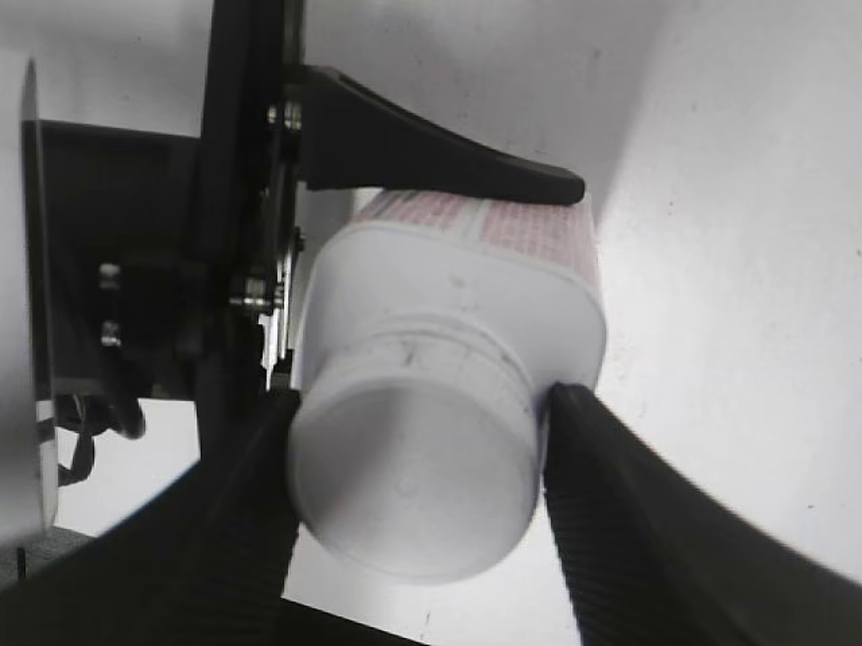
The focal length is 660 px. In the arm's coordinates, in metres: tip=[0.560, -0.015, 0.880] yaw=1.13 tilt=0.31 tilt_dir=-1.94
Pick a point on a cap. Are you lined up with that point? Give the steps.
Cap: pixel (411, 471)
Going straight down, the gripper lands at: (428, 437)
Offset right in the image: about 0.004 m
Offset up in the image: about 0.012 m (as if seen from straight overhead; perspective puts the point's pixel below the landing spot)
Image right, in the arm's axes = (cos(yaw), sin(yaw)) = (cos(1.13), sin(1.13)) = (0.427, 0.904)
Image up, in the arm's axes = (-sin(yaw), cos(yaw)) = (-0.904, 0.427)
Move = offset right * image right + offset up * image up = 0.004 * (0.427, 0.904) + 0.012 * (-0.904, 0.427) = (-0.009, 0.009) m
Goal = tip + move = (0.560, -0.015) + (-0.009, 0.009) = (0.551, -0.006) m
Distance to move = sqrt((-0.009)^2 + 0.009^2) = 0.013 m
Lined up (within 0.02 m)? 0.013 < 0.02, so yes
